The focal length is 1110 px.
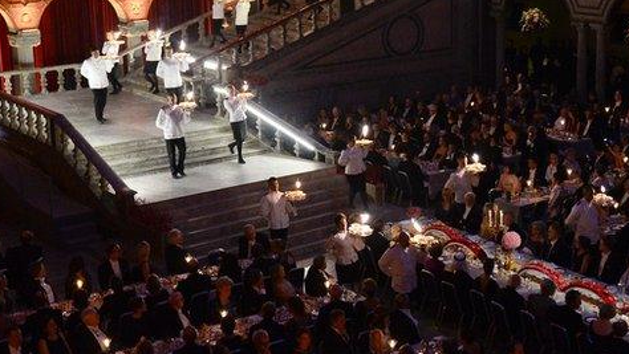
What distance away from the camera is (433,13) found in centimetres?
2804

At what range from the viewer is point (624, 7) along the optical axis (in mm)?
31670

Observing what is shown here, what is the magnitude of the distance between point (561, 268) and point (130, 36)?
15903mm

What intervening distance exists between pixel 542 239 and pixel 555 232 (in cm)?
47

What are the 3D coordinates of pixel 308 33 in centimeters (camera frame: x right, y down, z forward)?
(-14, -333, 2590)

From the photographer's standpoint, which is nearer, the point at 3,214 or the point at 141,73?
the point at 3,214

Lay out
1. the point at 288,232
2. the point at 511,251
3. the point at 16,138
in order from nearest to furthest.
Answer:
the point at 511,251, the point at 288,232, the point at 16,138

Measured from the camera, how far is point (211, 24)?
28.5 metres

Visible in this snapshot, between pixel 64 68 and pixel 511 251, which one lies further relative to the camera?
pixel 64 68

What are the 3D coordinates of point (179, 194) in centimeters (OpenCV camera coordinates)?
(-233, 29, 1987)

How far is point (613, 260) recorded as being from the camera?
15148mm

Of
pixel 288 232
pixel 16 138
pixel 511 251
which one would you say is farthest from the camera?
pixel 16 138

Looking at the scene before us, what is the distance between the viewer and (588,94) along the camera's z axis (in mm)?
27224

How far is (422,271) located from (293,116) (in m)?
11.1

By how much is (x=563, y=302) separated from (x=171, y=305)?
4831mm

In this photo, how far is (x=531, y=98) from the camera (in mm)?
25689

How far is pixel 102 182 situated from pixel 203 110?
14.3 ft

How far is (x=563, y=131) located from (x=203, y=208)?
310 inches

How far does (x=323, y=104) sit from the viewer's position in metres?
26.4

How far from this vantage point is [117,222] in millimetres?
19675

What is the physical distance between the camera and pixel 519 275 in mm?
14471

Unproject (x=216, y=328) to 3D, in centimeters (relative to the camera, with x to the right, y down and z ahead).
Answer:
(-115, 181, 1364)

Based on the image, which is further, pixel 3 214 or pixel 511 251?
pixel 3 214
